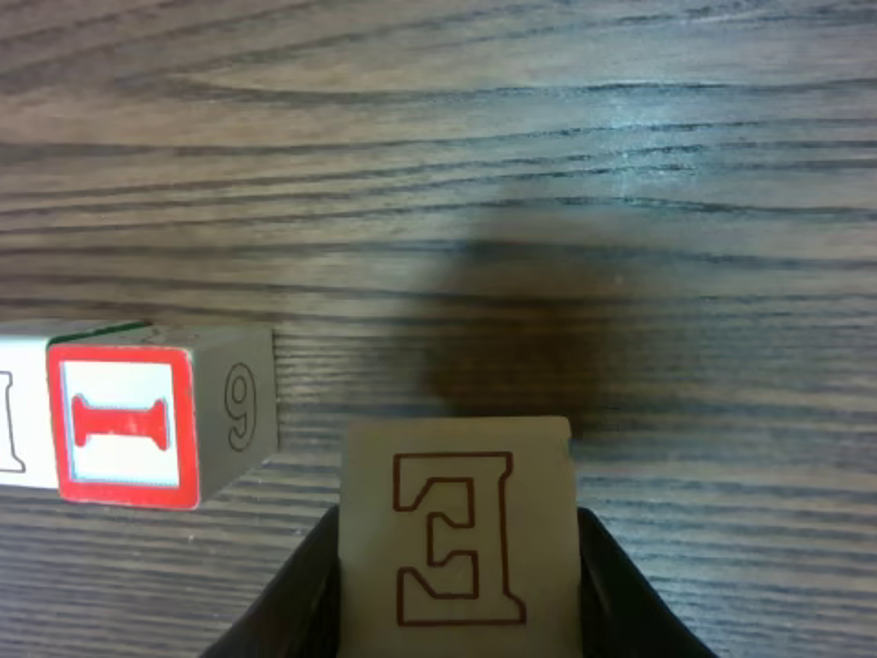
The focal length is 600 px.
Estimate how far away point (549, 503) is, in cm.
7.9
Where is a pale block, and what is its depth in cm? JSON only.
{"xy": [459, 527], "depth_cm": 7.8}
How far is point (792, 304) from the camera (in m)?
0.114
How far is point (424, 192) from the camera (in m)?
0.123
